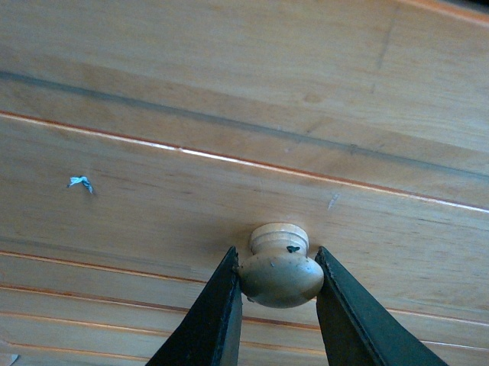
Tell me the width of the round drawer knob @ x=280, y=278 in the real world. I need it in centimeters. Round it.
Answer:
2 cm
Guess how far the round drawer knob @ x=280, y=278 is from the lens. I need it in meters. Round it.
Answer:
0.08 m
